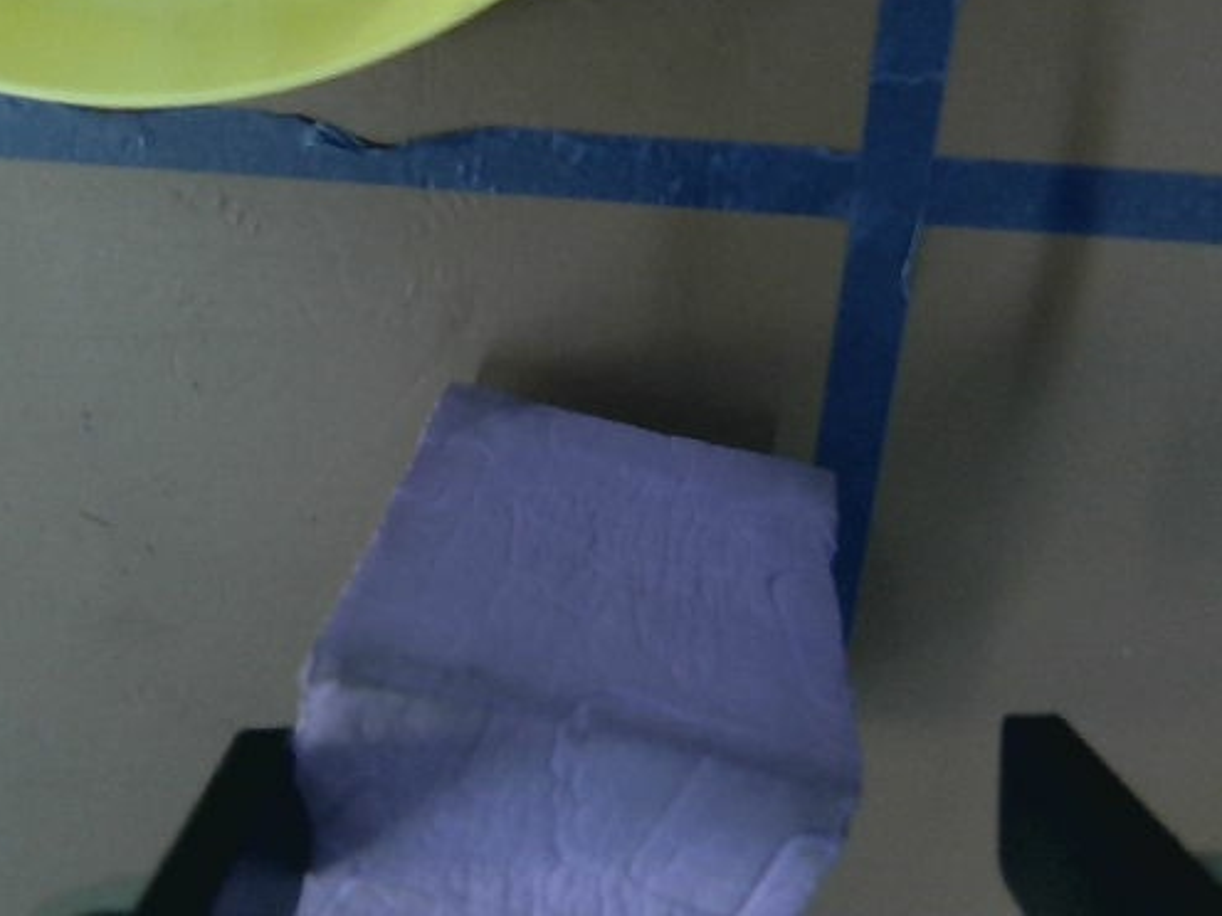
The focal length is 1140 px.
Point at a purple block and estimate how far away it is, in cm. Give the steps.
Position in the image: (588, 670)
Edge pixels: (314, 651), (840, 651)
Apparent size = 840 - 314 = 526 px
Physical size ~ 5.9 cm
Depth = focal length * physical size / apparent size = 1140 * 5.9 / 526 = 12.8 cm
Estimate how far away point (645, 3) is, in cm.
15.3
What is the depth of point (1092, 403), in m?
0.167
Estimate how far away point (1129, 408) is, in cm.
16.7
